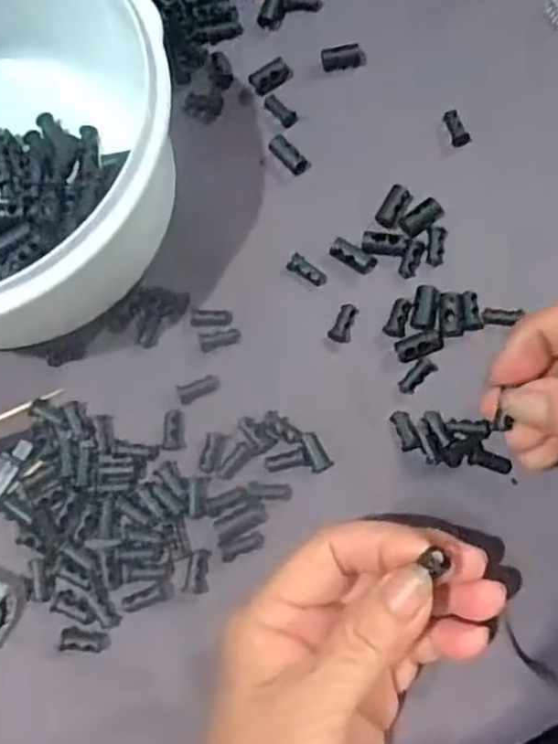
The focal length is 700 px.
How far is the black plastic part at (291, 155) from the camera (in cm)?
31.7
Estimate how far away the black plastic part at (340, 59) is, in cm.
32.7
